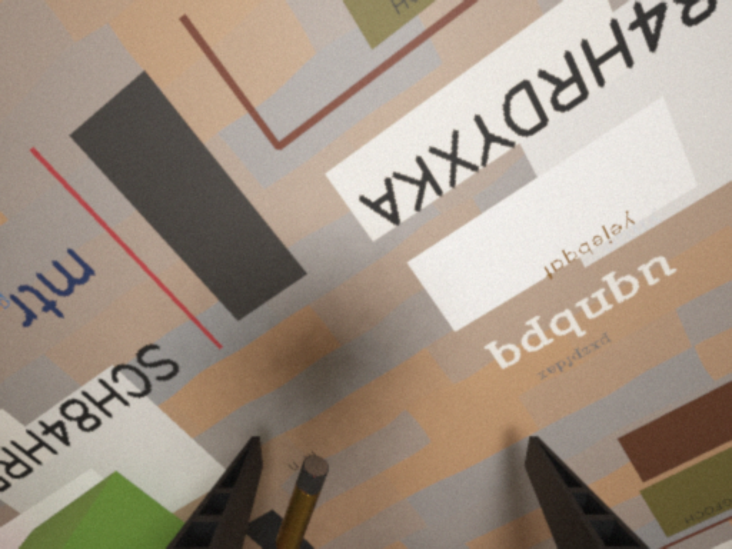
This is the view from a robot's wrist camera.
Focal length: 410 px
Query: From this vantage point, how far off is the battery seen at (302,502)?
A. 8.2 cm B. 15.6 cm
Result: B. 15.6 cm
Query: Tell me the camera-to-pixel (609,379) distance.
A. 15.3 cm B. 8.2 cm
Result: A. 15.3 cm
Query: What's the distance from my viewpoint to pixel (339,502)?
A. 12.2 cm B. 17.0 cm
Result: B. 17.0 cm
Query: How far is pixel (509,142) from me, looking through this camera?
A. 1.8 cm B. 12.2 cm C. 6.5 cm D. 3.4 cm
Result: B. 12.2 cm
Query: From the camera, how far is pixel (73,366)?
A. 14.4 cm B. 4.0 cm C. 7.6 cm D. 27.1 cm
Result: A. 14.4 cm
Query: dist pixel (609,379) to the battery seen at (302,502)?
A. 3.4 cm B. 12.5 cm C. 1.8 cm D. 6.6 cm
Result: B. 12.5 cm
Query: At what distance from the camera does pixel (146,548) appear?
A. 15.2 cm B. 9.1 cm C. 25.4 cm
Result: A. 15.2 cm
